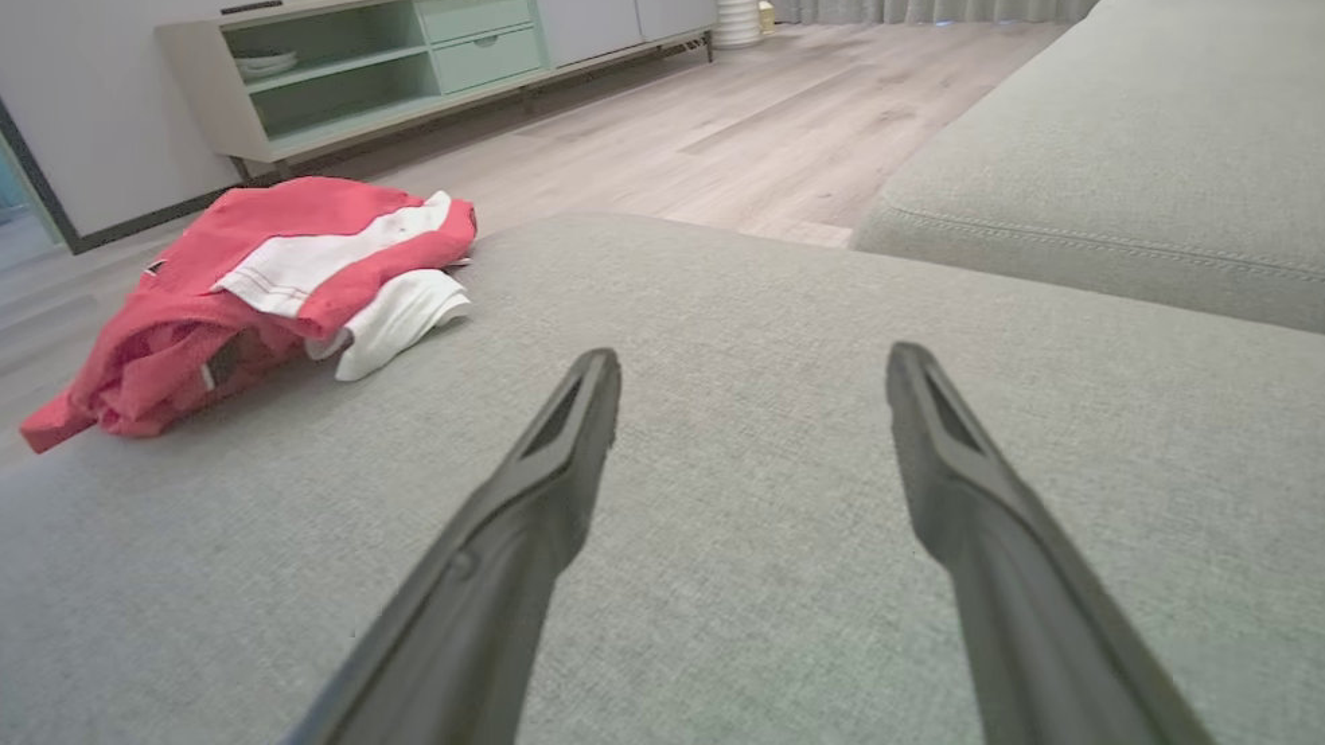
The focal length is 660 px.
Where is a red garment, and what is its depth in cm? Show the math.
Position in the image: (303, 245)
Edges: (192, 225), (273, 366)
Apparent size = √((273 - 192)² + (366 - 225)²) = 163 px
True size ≈ 8.2 cm
Distance = focal length × true size / apparent size = 660 × 8.2 / 163 = 33.2 cm
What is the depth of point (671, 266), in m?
0.410
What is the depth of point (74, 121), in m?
1.637
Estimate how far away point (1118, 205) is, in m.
0.480
